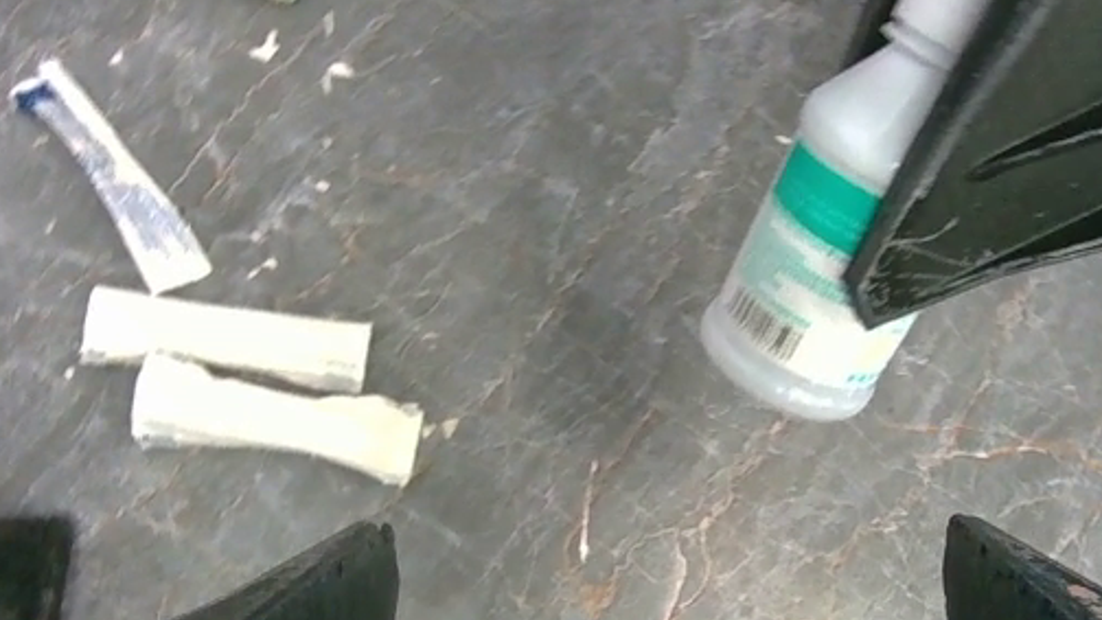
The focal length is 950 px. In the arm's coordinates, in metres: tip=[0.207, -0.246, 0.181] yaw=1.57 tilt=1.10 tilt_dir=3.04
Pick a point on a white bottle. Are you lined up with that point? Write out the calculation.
White bottle: at (789, 342)
Where the gripper would land if lowered straight down: (573, 583)
Error right in the image ≈ 0.036 m
Error up in the image ≈ 0.048 m
Image right, in the arm's axes = (cos(yaw), sin(yaw)) = (cos(1.57), sin(1.57)) = (0.001, 1.000)
Image up, in the arm's axes = (-sin(yaw), cos(yaw)) = (-1.000, 0.001)
Move = error right × image right + error up × image up = 0.036 × (0.001, 1.000) + 0.048 × (-1.000, 0.001) = (-0.048, 0.036) m
New position = tip + move = (0.207, -0.246) + (-0.048, 0.036) = (0.159, -0.210) m
Length of the move = √((-0.048)² + 0.036²) = 0.060 m
Lined up (within 0.02 m)? 0.060 ≥ 0.02, so no
